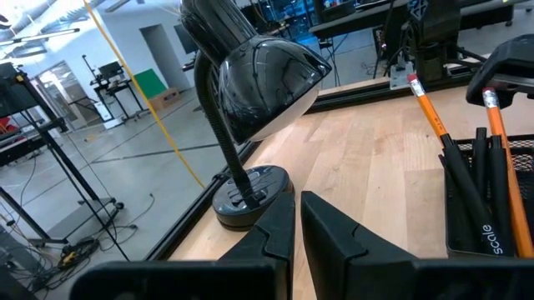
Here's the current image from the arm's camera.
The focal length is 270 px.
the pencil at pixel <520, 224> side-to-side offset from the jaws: 16.3 cm to the right.
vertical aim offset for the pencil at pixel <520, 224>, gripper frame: 5.5 cm down.
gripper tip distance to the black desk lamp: 18.1 cm.
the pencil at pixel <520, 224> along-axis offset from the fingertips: 6.1 cm.
